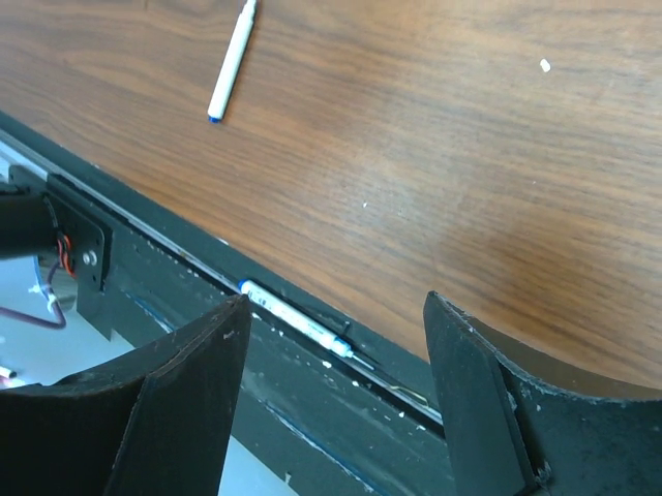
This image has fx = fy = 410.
Question: Relative to the gripper, is the white pen at <244, 23> on the left? (Y/N)
Answer: Y

Question: how far forward must the claw go to be level with the white pen at <244, 23>
Answer: 7.7 inches

